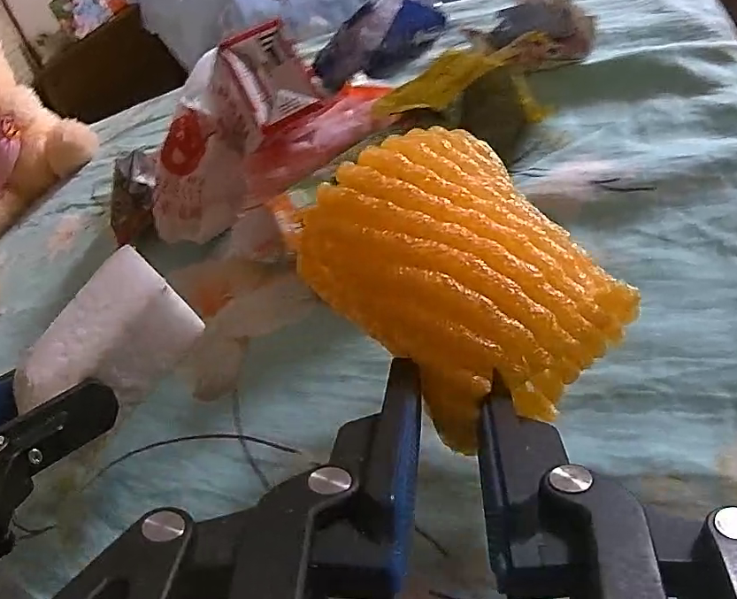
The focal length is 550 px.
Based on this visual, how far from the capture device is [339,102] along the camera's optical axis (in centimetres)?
26.4

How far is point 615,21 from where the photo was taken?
280 mm

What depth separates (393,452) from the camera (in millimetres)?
90

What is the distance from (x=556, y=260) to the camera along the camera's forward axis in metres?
0.13

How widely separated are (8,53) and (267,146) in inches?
89.16

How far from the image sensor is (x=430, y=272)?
12.3 centimetres

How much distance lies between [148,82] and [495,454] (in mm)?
2307

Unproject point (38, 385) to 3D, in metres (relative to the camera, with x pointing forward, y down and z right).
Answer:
(0.191, 0.038, -0.135)

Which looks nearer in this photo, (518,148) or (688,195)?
(688,195)

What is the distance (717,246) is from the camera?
0.16m

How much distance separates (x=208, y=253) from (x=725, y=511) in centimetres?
27.5

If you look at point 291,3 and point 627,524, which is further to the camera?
point 291,3

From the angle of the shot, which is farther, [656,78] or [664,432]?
[656,78]

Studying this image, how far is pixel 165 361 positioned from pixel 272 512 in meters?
0.16

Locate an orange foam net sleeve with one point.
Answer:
(456, 248)

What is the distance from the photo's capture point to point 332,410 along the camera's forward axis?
19.0 cm

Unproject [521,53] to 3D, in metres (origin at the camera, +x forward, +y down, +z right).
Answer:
(0.257, -0.128, 0.078)

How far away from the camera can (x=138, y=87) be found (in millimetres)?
1989
